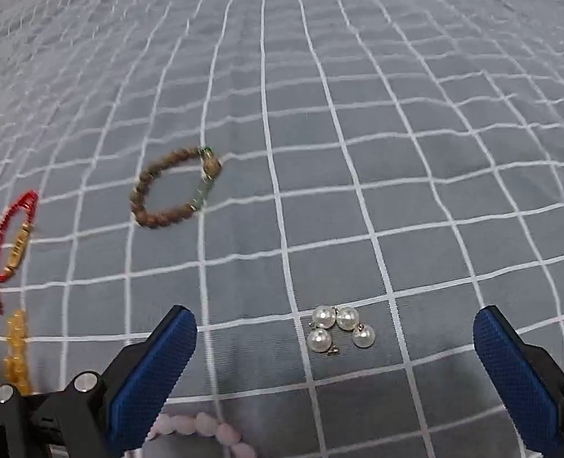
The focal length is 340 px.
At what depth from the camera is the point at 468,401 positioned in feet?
0.440

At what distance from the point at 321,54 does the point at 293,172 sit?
0.496ft

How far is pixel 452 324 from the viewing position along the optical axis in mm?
156

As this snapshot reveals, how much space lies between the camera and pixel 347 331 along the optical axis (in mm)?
163

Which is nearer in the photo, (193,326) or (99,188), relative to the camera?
(193,326)

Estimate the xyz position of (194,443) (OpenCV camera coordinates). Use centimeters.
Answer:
(-4.8, 10.6, 14.3)

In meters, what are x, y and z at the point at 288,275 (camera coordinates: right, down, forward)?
(0.003, 0.024, 0.181)

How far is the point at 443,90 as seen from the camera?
0.241 m

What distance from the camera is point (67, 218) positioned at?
0.716 ft

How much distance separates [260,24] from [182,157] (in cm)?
22.7

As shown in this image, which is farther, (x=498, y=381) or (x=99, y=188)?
(x=99, y=188)

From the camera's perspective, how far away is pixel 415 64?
10.47 inches

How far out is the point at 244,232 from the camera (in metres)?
0.197

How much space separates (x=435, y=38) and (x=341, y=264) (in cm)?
27.1

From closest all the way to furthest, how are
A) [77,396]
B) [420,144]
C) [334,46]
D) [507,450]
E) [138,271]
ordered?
[77,396], [507,450], [138,271], [420,144], [334,46]

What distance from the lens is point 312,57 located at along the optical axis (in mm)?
290

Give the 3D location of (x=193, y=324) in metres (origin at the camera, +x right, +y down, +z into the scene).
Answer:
(-0.032, 0.034, 0.116)

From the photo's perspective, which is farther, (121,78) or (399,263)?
(121,78)

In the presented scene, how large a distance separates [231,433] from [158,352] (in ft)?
0.273

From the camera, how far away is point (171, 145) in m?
0.240

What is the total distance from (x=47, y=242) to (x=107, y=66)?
24.6cm

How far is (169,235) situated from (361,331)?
0.123 metres

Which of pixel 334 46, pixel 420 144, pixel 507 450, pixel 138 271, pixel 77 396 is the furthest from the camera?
pixel 334 46
